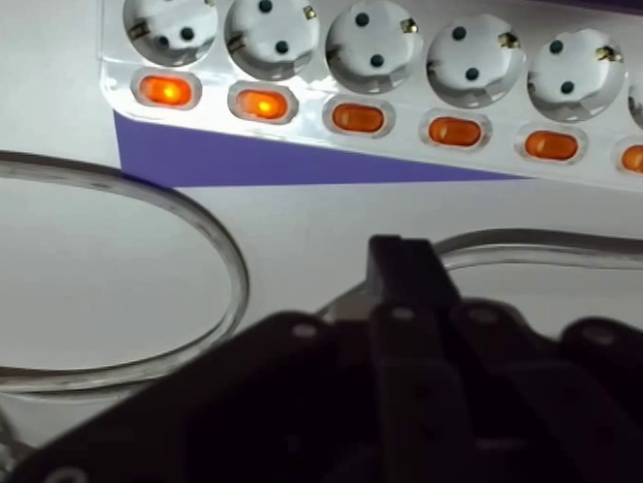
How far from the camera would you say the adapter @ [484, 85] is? The camera's distance to the adapter @ [484, 85] comes out to 313 mm.
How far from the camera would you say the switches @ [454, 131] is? The camera's distance to the switches @ [454, 131] comes out to 306 mm.
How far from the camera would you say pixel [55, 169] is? The camera's distance to pixel [55, 169] comes out to 344 mm.
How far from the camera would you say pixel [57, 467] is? The camera's distance to pixel [57, 467] comes out to 87 mm.
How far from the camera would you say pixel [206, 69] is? The camera's distance to pixel [206, 69] comes out to 294 mm.
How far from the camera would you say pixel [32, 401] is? The camera's distance to pixel [32, 401] comes out to 408 mm.
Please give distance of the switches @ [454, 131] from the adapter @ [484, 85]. The real-world distance between the switches @ [454, 131] and the adapter @ [484, 85] is approximately 26 mm.
